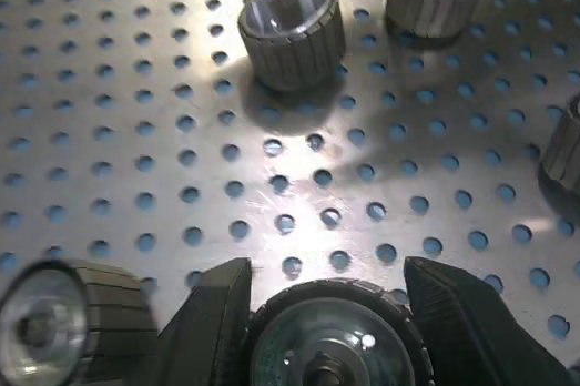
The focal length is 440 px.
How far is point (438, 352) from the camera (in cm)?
8.7
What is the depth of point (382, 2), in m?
0.178
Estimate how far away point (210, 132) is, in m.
0.153
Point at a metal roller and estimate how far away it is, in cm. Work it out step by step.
Position in the image: (290, 24)
Endpoints: (248, 52), (341, 18)
Size in pixels = √((341 - 248)² + (52 - 18)²) = 99 px
True size ≈ 3.3 cm
Depth = focal length × true size / size in pixels = 440 × 3.3 / 99 = 14.7 cm
